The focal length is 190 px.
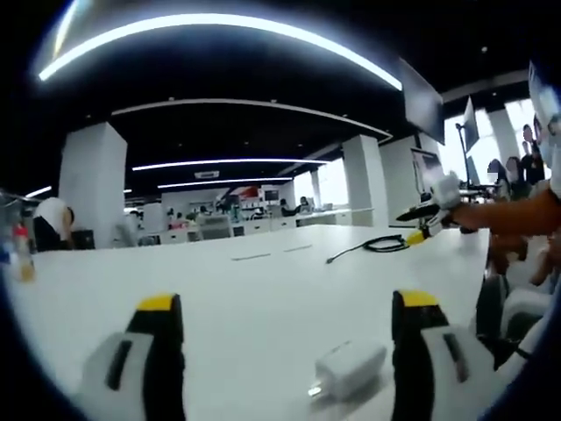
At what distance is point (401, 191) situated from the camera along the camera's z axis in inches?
173.11

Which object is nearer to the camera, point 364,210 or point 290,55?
point 290,55

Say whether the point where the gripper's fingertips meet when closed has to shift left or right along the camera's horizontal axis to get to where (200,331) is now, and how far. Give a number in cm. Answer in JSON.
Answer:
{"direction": "left", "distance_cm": 10.5}

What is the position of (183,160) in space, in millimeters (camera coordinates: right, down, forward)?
(-2843, -1384, 4541)

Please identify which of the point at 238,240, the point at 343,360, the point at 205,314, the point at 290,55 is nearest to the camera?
the point at 343,360

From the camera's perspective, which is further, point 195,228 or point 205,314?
point 195,228

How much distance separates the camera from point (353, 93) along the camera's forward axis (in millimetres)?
2747

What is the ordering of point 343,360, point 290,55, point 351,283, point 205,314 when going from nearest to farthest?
point 343,360, point 205,314, point 351,283, point 290,55

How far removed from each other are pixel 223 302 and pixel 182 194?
610.6 centimetres

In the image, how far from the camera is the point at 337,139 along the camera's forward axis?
4.874 m

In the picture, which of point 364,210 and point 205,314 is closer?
point 205,314

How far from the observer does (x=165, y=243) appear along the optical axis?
210.7cm

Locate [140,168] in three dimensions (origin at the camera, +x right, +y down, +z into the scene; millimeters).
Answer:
(-4169, -1193, 4066)

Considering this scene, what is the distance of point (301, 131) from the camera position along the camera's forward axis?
165.52 inches

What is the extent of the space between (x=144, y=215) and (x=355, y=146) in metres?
4.972

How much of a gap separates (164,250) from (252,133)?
3.797m

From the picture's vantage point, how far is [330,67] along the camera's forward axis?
2084mm

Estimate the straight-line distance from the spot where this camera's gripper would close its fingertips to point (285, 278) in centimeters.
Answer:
26.8

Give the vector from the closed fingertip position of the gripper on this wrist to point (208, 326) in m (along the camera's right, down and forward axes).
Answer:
(-0.099, 0.106, 0.072)

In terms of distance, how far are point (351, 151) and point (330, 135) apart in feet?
2.413

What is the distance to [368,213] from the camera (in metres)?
4.243

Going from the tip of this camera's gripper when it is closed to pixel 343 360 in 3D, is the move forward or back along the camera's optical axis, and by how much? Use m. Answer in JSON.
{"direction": "back", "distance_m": 0.035}

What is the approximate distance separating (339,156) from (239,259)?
5.881 metres

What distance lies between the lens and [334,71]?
2.177 meters

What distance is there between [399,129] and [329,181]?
116.42 inches

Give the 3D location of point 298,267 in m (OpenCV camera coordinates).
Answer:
(0.035, 0.142, 0.438)

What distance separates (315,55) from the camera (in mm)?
1851
